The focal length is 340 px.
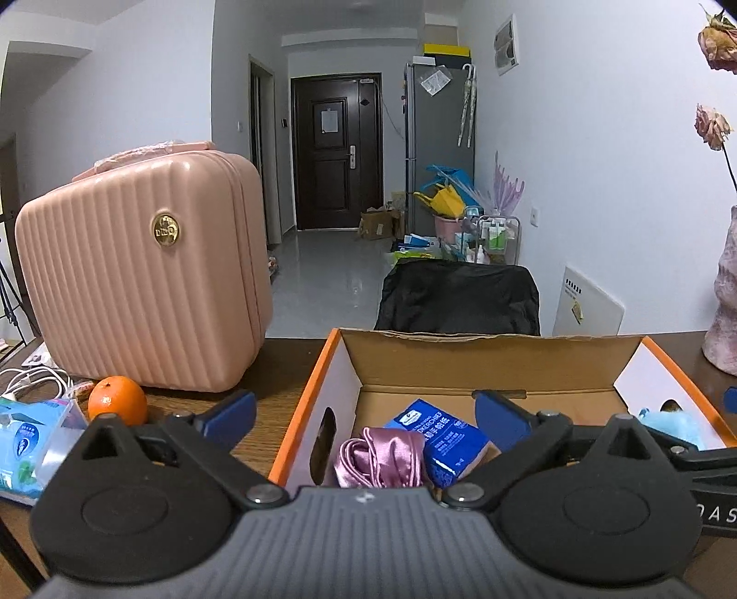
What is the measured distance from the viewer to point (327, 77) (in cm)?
374.6

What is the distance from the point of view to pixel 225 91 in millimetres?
2201

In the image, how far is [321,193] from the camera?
4.470m

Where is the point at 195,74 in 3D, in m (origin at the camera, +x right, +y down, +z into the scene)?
(-1.274, -1.742, 1.897)

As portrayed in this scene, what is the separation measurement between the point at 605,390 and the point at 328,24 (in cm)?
448.8

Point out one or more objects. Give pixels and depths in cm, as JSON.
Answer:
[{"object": "blue tissue pack", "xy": [442, 436], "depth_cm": 24.6}, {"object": "purple satin cloth", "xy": [380, 463], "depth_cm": 20.0}, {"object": "open cardboard box", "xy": [488, 364], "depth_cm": 31.4}, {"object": "pink ribbed suitcase", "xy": [143, 277], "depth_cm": 26.0}]

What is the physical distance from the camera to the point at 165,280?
0.262 metres

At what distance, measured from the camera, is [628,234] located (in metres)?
0.836

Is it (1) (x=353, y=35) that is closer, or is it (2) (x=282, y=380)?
(2) (x=282, y=380)

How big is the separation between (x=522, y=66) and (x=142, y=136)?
2729 mm

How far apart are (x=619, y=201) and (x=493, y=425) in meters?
1.152

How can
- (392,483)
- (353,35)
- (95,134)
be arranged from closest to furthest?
(392,483), (95,134), (353,35)

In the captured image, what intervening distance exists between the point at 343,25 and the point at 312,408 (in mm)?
4530

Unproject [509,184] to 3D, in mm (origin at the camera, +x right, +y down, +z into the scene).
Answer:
(863, -754, 1868)

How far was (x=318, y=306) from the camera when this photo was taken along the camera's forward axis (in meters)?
2.467

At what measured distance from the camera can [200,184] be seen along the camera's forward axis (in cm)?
23.6

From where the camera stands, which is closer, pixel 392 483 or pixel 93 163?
pixel 392 483

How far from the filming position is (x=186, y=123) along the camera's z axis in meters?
2.060
